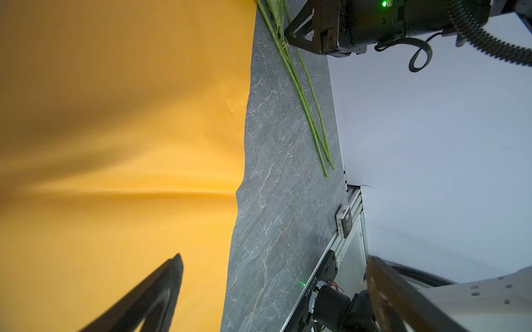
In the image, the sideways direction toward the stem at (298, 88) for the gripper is right.
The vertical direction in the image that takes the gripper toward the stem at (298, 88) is up.
